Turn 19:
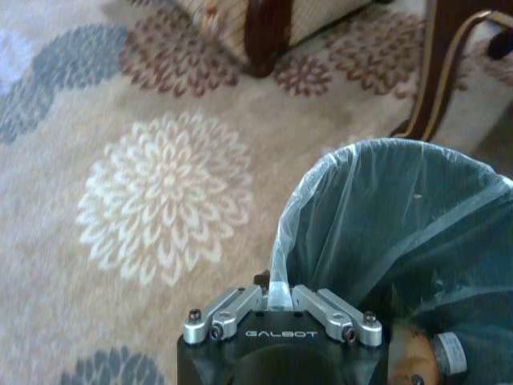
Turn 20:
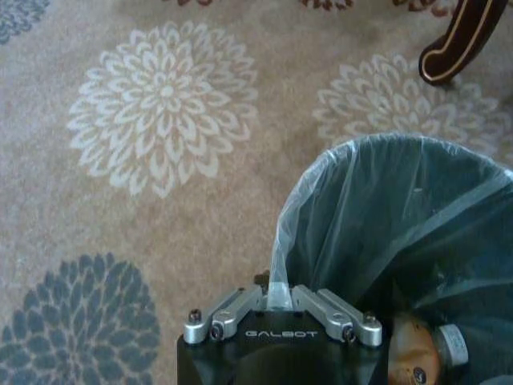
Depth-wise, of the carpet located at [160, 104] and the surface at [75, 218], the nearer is the surface at [75, 218].
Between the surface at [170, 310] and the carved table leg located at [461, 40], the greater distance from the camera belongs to the carved table leg located at [461, 40].
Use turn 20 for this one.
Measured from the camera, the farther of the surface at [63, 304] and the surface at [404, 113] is the surface at [404, 113].
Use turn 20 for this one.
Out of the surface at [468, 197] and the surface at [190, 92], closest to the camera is the surface at [468, 197].
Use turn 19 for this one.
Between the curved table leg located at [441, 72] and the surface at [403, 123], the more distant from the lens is the surface at [403, 123].
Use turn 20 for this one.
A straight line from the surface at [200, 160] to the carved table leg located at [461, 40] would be 24.0 inches long.
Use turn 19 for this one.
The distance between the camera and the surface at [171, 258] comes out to 22.4 inches.
